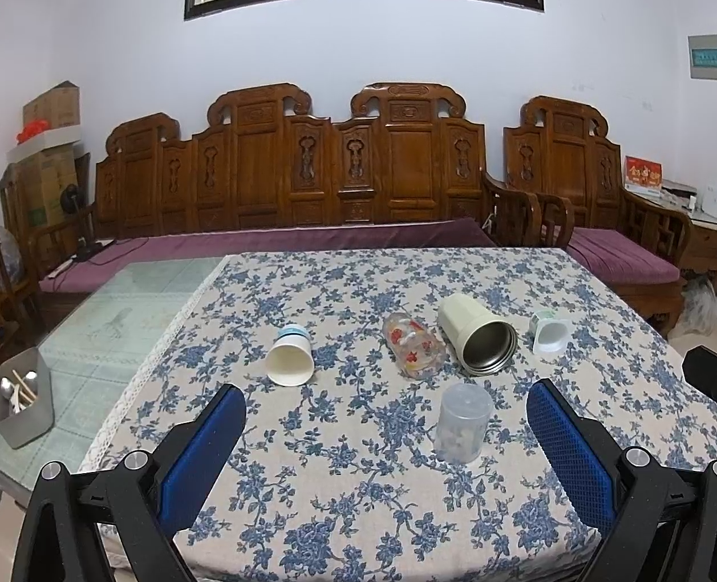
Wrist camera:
- So how far away from us is the small cup at [548, 333] in this picture? A rough figure will do.
- 51 cm.
- Answer this for the image: the table at [331, 497] closer to the camera than the wooden bench at [297, 184]? Answer yes or no.
- Yes.
- Quick sanity check: the paper cup at [290, 362] more than 110 cm out from the camera? Answer yes or no.
- No.
- Could you work out the distance between the wooden bench at [297, 184] and the point at [334, 16]? A rough figure will do.
- 85 cm.
